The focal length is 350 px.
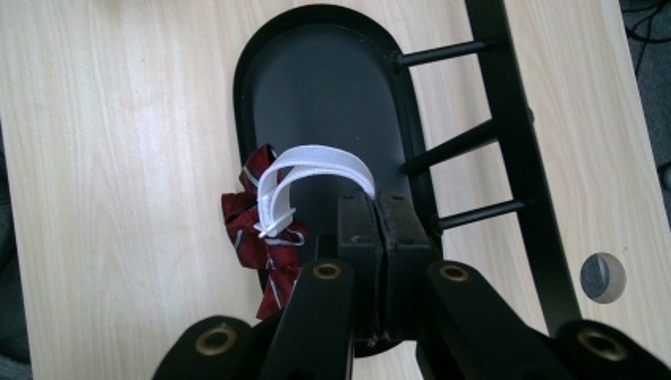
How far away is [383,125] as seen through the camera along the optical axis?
12.63 inches

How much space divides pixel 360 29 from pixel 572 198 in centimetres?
26.5

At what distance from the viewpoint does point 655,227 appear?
0.346 metres

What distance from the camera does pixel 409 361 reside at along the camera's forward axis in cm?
31.2

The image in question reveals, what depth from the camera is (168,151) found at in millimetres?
303

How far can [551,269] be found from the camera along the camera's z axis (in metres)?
0.136

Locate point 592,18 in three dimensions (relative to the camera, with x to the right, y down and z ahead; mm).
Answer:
(268, -178, 355)

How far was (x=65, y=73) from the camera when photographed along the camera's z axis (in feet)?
0.981

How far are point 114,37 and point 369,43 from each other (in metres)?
0.230

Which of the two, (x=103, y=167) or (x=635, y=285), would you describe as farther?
(x=635, y=285)

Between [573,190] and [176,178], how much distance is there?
1.244ft

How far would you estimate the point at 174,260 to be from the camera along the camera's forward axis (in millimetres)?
297

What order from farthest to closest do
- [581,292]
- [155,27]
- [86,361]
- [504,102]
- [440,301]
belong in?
1. [581,292]
2. [155,27]
3. [86,361]
4. [504,102]
5. [440,301]

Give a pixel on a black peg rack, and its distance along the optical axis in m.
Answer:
(507, 135), 0.143 m

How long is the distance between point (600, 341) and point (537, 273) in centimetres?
10.1

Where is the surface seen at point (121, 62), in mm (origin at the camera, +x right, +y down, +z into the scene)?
(-191, -113, 305)

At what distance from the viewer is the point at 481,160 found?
1.090 ft
